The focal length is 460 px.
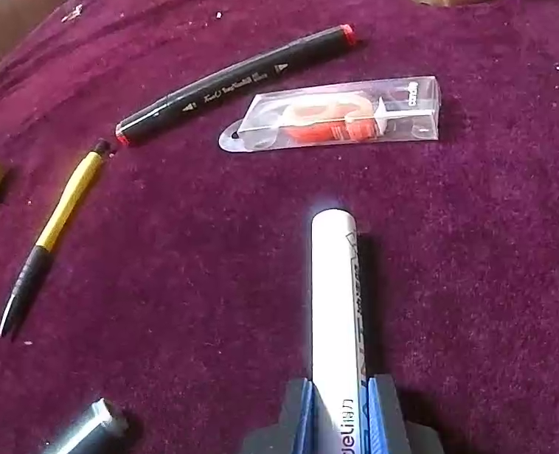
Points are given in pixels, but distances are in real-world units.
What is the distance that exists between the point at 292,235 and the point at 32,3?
183.6cm

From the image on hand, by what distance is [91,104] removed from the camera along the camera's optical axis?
0.330 m

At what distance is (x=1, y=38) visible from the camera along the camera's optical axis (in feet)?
4.386

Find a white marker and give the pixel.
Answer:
[335, 292]

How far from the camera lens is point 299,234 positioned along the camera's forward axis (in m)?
0.170

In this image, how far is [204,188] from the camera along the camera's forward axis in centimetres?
20.8

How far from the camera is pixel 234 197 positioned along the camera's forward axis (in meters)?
0.196

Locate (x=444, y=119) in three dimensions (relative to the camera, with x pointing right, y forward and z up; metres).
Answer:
(0.069, 0.182, 0.047)

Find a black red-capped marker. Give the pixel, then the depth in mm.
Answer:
[236, 85], 244 mm

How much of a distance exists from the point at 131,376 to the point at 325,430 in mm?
85

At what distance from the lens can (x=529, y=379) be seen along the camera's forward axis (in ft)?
0.353

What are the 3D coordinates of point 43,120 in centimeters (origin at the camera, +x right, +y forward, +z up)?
(-21.2, 36.0, 9.8)

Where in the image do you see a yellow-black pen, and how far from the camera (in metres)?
[49, 237], 0.226 metres

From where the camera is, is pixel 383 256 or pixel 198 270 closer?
pixel 383 256

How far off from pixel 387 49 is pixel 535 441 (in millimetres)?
204

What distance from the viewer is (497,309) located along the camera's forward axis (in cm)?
12.4

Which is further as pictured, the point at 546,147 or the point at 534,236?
the point at 546,147

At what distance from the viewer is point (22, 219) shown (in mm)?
265

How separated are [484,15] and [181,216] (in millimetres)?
200

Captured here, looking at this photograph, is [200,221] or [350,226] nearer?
[350,226]

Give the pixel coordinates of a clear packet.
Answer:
(339, 115)
